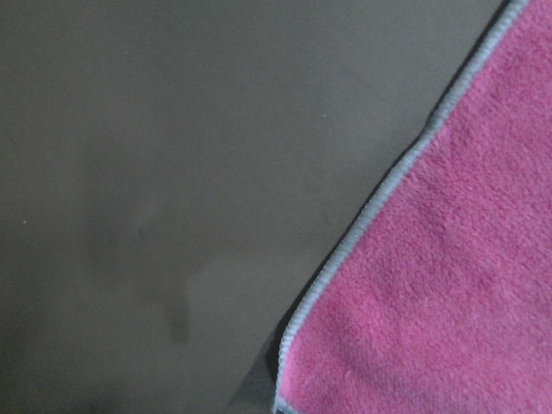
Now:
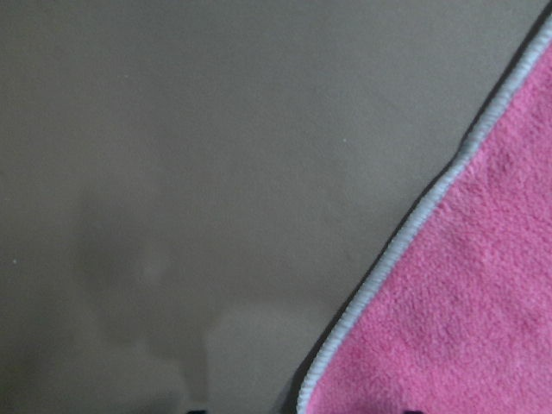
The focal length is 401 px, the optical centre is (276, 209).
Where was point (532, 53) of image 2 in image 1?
[492, 39]
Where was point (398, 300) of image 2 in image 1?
[369, 259]
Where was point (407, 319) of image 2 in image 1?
[377, 276]
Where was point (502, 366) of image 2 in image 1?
[460, 319]
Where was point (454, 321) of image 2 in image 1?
[419, 278]
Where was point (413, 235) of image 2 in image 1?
[384, 202]
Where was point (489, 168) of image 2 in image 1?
[452, 142]
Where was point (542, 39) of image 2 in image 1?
[500, 26]
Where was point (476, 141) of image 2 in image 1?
[441, 117]
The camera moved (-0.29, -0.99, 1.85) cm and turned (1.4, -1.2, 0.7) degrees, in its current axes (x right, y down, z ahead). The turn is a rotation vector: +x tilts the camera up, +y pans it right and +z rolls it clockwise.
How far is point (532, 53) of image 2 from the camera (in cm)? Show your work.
Same point in image 1: (492, 39)
Lens distortion: small
Corrected for the turn = (492, 39) rotated by (-1.4, 1.2, -0.7) degrees = (499, 46)
Parallax in x = 499 − 532 = -33 px
Pixels from centre = 499 − 276 = 223 px
Depth = (focal length × move right − pixels from centre × move ahead) / parallax = (401 × (-0.29) − 223 × 1.85) / (-33) = (-116.29 − 412.55) / (-33) = -528.84 / (-33) = 16.0 cm
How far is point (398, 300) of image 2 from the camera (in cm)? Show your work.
Same point in image 1: (369, 259)
Lens distortion: small
Corrected for the turn = (369, 259) rotated by (-1.4, 1.2, -0.7) degrees = (379, 268)
Parallax in y = 268 − 300 = -32 px
Pixels from centre = 268 − 209 = 59 px
Depth = (focal length × move down − pixels from centre × move ahead) / parallax = (401 × (-0.99) − 59 × 1.85) / (-32) = (-396.99 − 109.15) / (-32) = -506.14 / (-32) = 15.8 cm
